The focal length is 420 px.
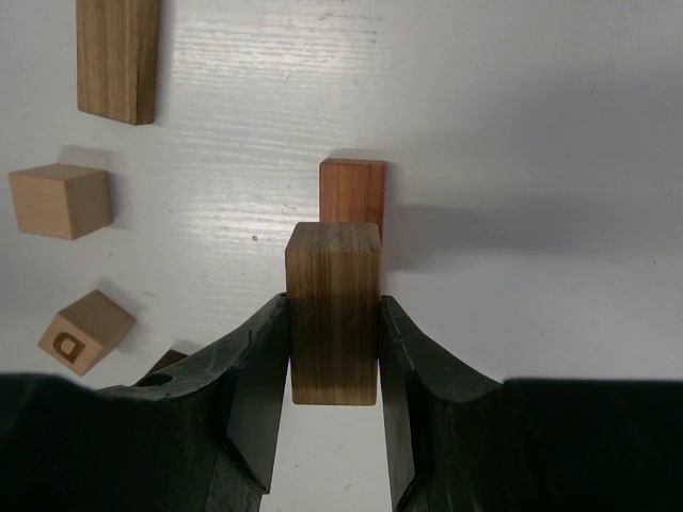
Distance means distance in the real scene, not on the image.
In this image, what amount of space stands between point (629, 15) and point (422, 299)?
150mm

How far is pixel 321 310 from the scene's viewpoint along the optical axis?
134mm

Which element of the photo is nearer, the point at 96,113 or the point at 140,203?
the point at 96,113

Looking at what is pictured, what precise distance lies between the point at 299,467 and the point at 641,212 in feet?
0.813

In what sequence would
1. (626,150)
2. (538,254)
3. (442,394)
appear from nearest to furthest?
(442,394) → (626,150) → (538,254)

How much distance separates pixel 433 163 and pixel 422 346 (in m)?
0.119

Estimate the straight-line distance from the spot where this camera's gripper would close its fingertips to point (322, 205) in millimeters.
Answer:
63

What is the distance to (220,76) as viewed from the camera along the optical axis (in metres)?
0.195

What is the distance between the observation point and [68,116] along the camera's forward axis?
0.212 meters

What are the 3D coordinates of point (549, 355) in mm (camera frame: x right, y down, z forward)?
(106, 55, 222)

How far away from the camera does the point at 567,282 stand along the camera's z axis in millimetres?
207

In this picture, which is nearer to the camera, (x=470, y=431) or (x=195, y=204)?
(x=470, y=431)

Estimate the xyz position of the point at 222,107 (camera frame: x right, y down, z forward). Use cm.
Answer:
(-6.1, -7.0, 20.0)

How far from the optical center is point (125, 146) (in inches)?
8.42

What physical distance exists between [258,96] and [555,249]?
159 millimetres

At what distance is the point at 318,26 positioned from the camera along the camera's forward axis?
182mm

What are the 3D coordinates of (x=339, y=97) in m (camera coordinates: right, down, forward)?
(-0.005, -0.071, 0.191)

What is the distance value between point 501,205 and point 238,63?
139mm

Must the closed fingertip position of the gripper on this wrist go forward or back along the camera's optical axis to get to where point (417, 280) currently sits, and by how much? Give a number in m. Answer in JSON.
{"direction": "forward", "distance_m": 0.068}

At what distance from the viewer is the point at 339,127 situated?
0.196 metres

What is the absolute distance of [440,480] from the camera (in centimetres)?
5.9

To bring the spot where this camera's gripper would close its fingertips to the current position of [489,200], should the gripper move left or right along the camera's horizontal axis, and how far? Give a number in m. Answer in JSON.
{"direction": "right", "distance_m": 0.071}

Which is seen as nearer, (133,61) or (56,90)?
(133,61)

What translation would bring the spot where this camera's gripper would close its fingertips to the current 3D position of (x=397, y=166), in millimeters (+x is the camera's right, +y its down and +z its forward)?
(28, -60, 49)

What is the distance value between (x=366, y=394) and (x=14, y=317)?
9.85 inches

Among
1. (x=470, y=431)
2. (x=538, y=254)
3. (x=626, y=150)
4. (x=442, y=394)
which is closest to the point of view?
(x=470, y=431)

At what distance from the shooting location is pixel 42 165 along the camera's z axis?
8.82 inches
